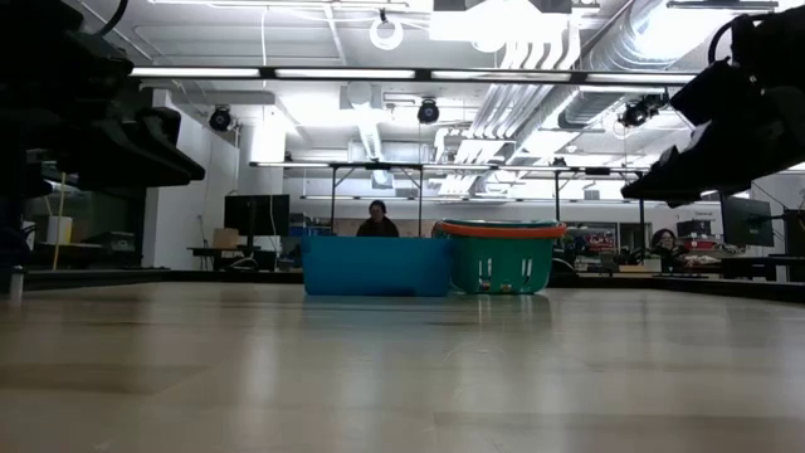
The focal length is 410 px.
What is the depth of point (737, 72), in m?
0.352
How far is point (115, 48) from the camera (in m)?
0.349
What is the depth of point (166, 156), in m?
0.375
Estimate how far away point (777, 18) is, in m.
0.367
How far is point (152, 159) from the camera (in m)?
0.343
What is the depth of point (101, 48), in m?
0.331
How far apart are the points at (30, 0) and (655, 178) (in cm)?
55.6
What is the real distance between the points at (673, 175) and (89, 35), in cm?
50.8
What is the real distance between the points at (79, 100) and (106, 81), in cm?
2.6
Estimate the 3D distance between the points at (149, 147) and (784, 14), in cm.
58.4
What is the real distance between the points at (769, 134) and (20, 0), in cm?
60.5
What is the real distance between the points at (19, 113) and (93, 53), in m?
0.078
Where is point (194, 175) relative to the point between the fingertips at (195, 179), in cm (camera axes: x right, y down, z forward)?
-0.6, -0.4, 0.9
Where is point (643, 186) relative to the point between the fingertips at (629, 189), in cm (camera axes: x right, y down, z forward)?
0.3, -0.1, -1.7
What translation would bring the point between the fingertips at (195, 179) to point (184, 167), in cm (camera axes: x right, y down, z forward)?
-1.4, -1.1, 0.8
